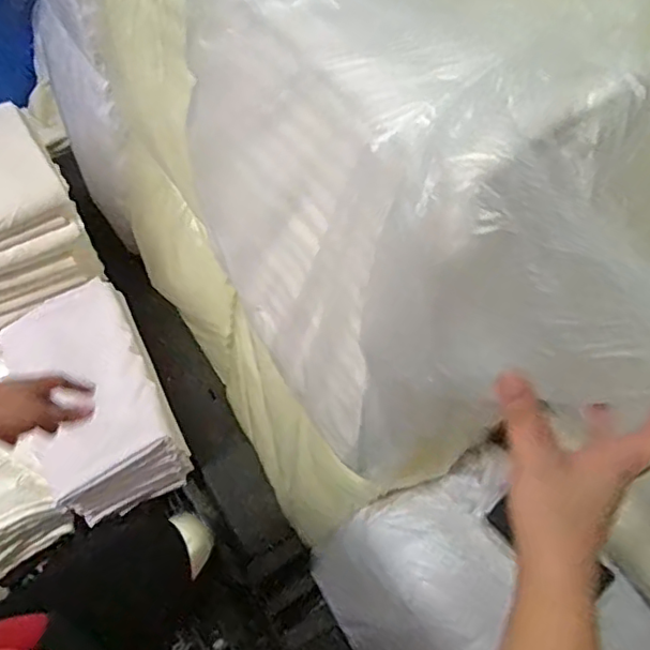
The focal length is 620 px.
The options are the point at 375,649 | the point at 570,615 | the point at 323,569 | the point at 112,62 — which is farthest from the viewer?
the point at 323,569

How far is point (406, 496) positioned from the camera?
976mm

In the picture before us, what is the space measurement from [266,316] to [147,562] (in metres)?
0.761

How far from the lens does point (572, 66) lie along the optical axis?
459mm

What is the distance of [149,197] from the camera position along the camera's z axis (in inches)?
46.21

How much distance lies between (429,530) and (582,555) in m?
0.601

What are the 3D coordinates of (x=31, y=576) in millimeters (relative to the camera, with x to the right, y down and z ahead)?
(-592, 507, 1215)

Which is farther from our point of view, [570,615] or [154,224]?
[154,224]

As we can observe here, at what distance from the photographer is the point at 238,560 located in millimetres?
1349

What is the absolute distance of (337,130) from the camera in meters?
0.540

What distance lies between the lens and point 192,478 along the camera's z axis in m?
1.412

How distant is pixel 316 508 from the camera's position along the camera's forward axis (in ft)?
3.661

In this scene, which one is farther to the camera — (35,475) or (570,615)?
(35,475)

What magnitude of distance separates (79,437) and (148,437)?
0.460 ft

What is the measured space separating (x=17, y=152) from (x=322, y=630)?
3.563 feet

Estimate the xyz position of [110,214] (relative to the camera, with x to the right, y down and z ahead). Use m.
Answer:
(-0.507, -0.260, 1.414)

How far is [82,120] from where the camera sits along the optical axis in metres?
1.236

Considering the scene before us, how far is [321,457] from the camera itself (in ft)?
3.220

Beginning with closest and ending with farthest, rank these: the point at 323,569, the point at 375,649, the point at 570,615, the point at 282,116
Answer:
the point at 570,615, the point at 282,116, the point at 375,649, the point at 323,569

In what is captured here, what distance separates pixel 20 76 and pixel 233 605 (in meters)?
1.643

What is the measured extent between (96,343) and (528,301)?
992mm

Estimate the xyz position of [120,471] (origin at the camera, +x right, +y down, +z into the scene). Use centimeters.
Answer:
(-38.5, 27.5, 114.2)
